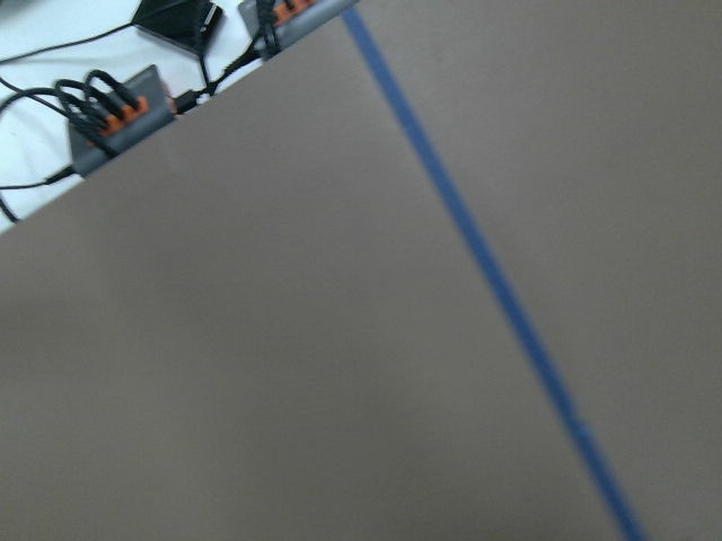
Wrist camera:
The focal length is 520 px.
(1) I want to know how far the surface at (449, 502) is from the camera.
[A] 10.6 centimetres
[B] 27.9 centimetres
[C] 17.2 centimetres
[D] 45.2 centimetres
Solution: B
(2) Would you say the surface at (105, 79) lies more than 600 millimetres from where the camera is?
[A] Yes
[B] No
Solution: B
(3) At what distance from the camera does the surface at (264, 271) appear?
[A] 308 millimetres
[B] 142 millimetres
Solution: A
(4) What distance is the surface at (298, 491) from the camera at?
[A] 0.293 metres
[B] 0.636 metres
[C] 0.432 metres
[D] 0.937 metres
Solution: A
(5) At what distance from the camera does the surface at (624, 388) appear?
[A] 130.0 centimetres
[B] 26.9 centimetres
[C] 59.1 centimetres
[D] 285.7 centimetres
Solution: B
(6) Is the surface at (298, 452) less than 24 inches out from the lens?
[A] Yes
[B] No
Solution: A
